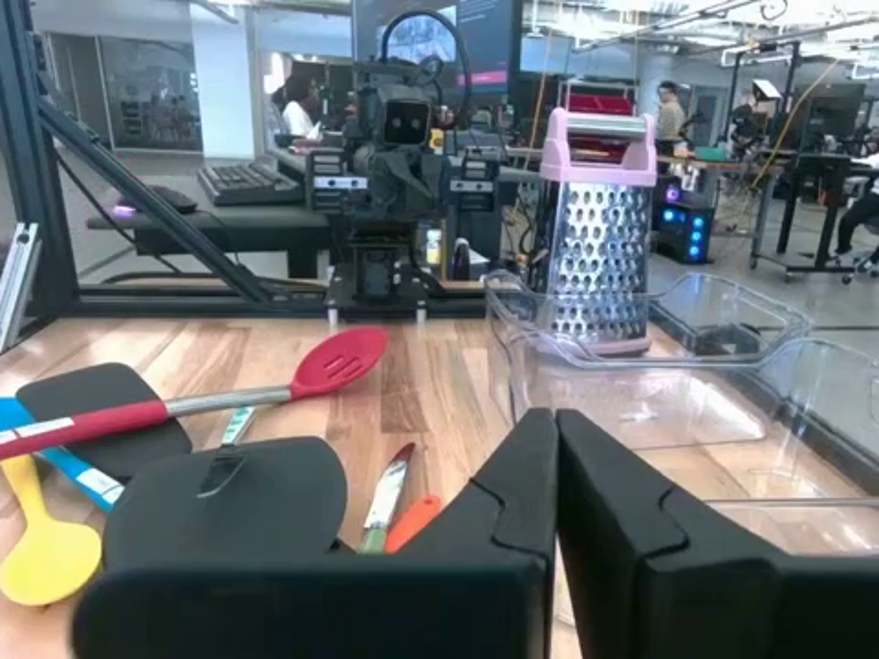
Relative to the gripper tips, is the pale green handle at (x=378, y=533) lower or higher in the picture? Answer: In the picture, the pale green handle at (x=378, y=533) appears lower than the gripper tips.
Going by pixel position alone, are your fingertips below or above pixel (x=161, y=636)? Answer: The fingertips appear above pixel (x=161, y=636) in the picture.
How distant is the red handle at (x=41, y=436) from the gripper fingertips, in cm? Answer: I'd put it at 39.8cm.
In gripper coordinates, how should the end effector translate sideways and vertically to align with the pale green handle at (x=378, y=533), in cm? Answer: The sideways and vertical offset from the gripper's axis to the pale green handle at (x=378, y=533) is 8.3cm to the left and 18.2cm down.
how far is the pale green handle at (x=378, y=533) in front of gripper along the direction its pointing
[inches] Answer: The pale green handle at (x=378, y=533): 7.6in.
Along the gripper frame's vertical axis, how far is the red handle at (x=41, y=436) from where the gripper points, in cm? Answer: The gripper's vertical error to the red handle at (x=41, y=436), expressed in its own frame, is 13.5cm down.
